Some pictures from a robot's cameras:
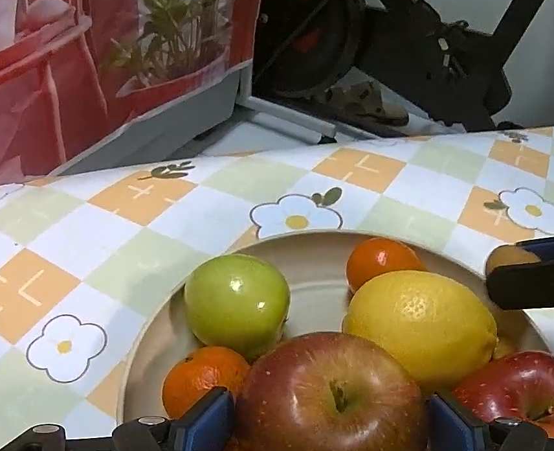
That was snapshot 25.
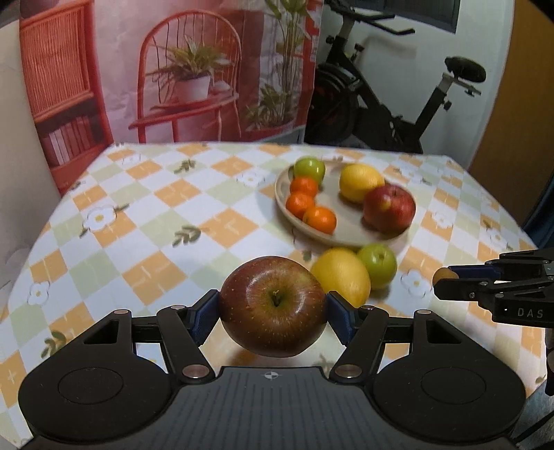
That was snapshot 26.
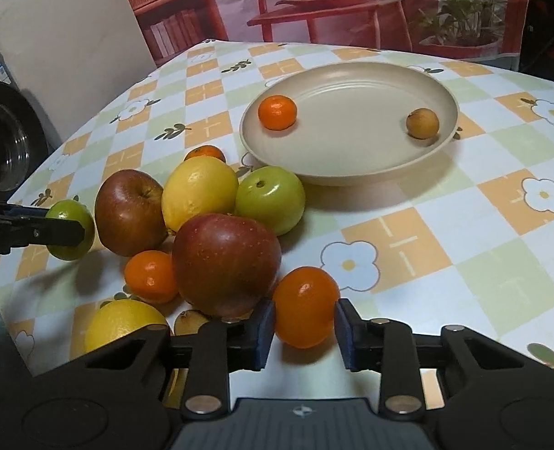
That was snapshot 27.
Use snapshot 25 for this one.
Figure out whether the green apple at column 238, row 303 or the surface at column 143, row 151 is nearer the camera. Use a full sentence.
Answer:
When the surface at column 143, row 151 and the green apple at column 238, row 303 are compared by distance to the camera, the closer is the green apple at column 238, row 303.
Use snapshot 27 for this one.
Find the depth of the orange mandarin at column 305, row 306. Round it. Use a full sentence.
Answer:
The z-distance from the camera to the orange mandarin at column 305, row 306 is 14 cm.
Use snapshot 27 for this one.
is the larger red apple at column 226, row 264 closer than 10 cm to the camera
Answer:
No
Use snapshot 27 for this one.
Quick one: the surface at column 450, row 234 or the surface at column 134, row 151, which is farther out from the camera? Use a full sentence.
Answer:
Checking the surface at column 134, row 151 against the surface at column 450, row 234, the farther from the camera turns out to be the surface at column 134, row 151.
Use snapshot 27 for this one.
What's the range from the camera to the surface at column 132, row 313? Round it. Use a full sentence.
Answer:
The distance from the camera to the surface at column 132, row 313 is 17 cm.
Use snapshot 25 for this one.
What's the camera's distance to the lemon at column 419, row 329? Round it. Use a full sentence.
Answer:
The depth of the lemon at column 419, row 329 is 18 cm.
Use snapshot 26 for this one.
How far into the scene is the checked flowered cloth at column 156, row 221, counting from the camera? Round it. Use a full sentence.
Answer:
By my estimate, the checked flowered cloth at column 156, row 221 is 32 cm from the camera.
